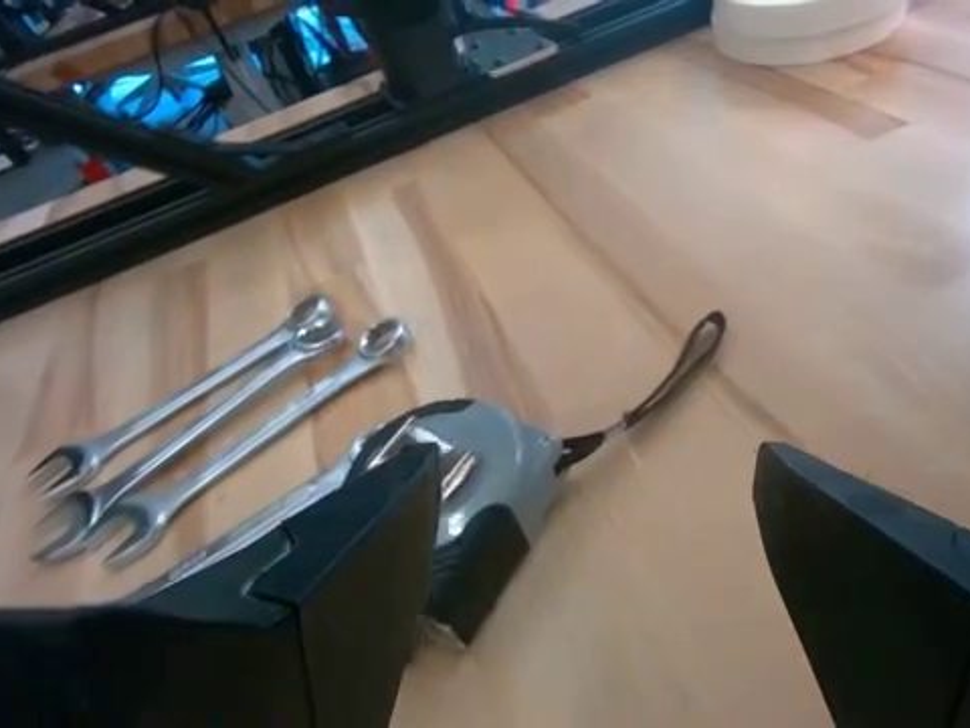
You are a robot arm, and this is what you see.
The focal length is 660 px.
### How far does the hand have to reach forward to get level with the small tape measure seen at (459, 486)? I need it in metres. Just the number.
0.066

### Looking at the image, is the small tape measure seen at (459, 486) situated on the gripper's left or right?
left

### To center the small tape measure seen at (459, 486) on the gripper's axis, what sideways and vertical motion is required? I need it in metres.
0.039 to the left; 0.044 down

